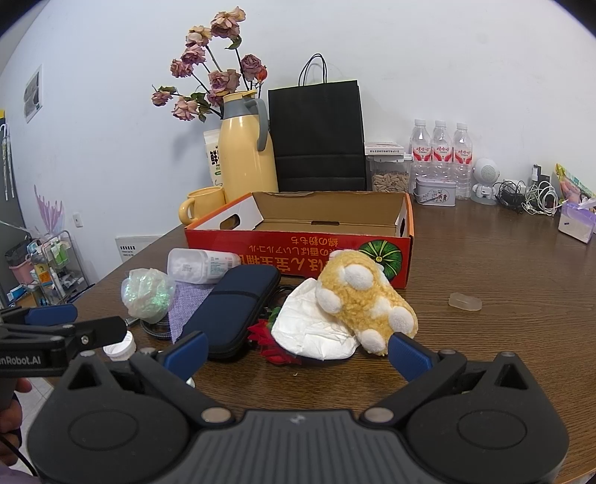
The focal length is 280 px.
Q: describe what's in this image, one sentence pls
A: A gripper faces a cluttered table with a plush toy, a dark zip case, a white cloth and an open red box, with flowers, a black paper bag and water bottles behind them.
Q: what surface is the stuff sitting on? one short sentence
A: It's on a dark brown wood-look table.
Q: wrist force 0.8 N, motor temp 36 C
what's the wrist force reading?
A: 0.8 N
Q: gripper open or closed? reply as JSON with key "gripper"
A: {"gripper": "open"}
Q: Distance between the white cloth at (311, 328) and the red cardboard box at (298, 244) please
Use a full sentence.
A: Going straight from the white cloth at (311, 328) to the red cardboard box at (298, 244) covers 5.8 inches.
